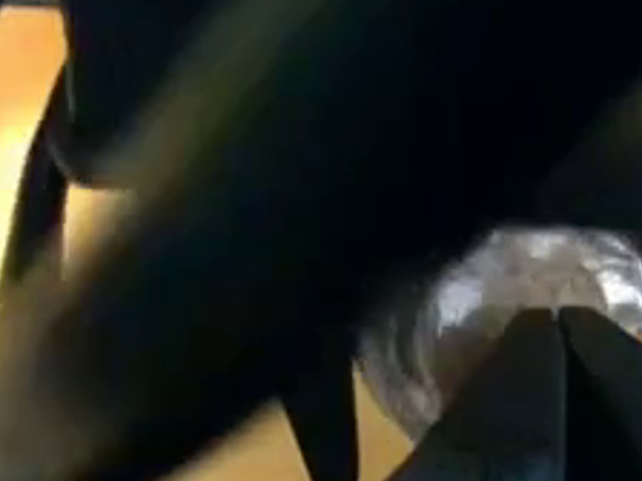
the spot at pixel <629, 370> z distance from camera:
8.5 centimeters
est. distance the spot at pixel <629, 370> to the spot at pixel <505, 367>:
1.2 centimeters
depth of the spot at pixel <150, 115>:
10.2 centimeters
